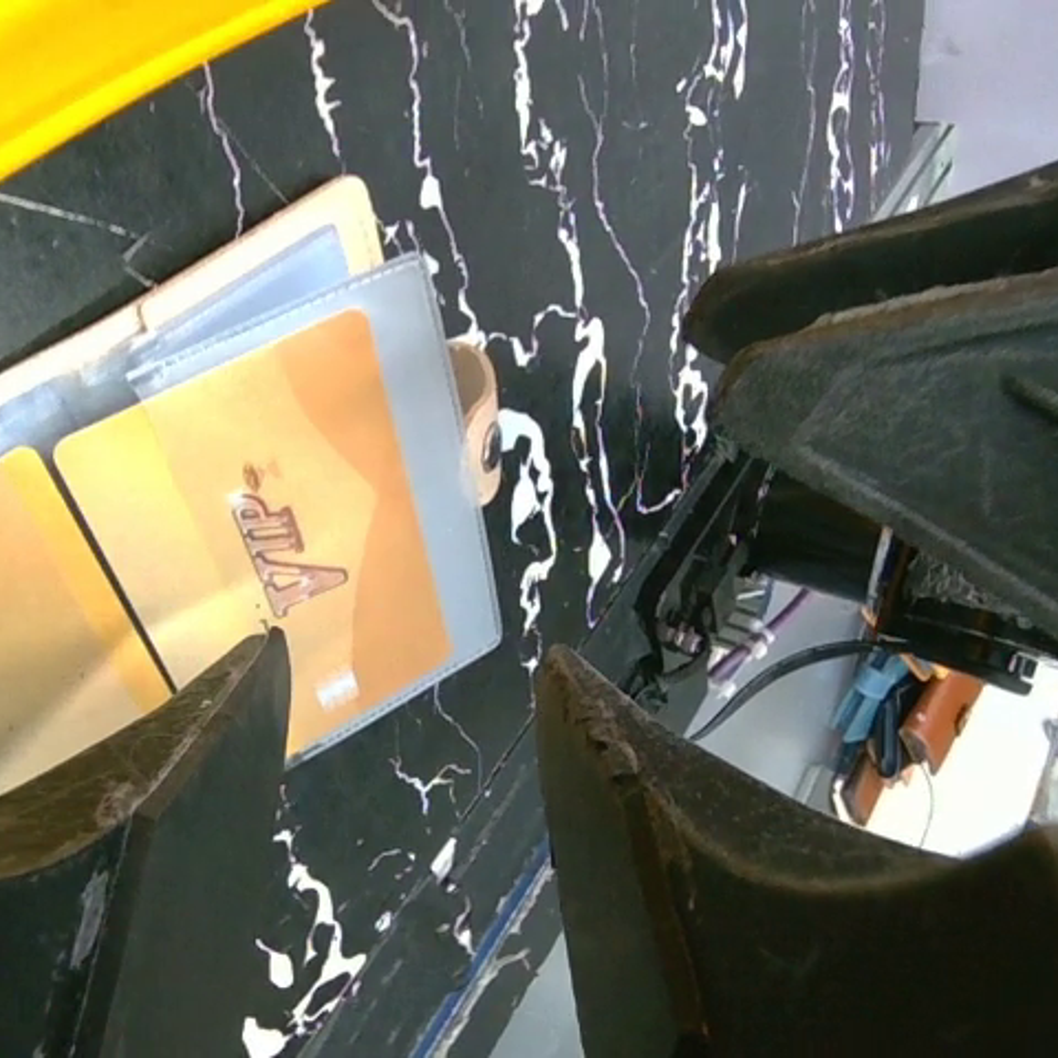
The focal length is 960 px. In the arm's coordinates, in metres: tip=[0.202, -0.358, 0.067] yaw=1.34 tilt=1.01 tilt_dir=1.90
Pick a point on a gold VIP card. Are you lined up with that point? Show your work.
Gold VIP card: at (239, 483)
Spot straight below the gripper: (209, 576)
Offset right in the image: about 0.010 m
Offset up in the image: about 0.016 m
Image right, in the arm's axes = (cos(yaw), sin(yaw)) = (cos(1.34), sin(1.34)) = (0.229, 0.973)
Image up, in the arm's axes = (-sin(yaw), cos(yaw)) = (-0.973, 0.229)
Move = offset right * image right + offset up * image up = 0.010 * (0.229, 0.973) + 0.016 * (-0.973, 0.229) = (-0.013, 0.013) m
New position = tip + move = (0.202, -0.358) + (-0.013, 0.013) = (0.189, -0.345) m
Length of the move = sqrt((-0.013)^2 + 0.013^2) = 0.018 m
Lined up (within 0.02 m)? 0.018 < 0.02, so yes
